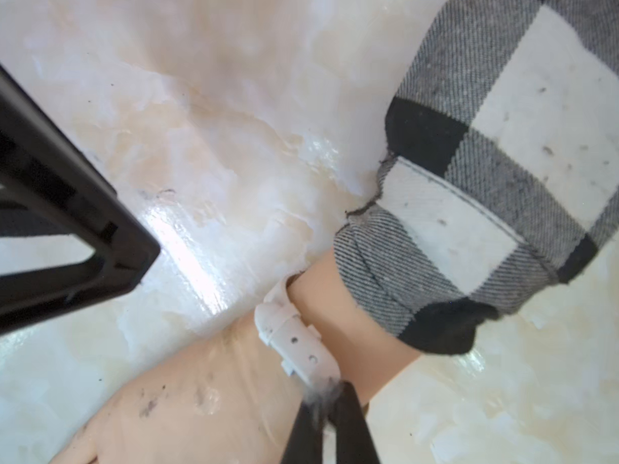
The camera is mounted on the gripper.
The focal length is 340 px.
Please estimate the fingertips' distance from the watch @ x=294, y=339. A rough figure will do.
2 centimeters
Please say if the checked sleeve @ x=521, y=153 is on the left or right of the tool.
right
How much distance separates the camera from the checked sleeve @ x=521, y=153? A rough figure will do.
9 centimeters
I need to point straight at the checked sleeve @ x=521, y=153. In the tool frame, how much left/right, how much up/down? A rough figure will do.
right 5 centimeters and up 6 centimeters
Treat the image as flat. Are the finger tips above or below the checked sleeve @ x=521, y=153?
below
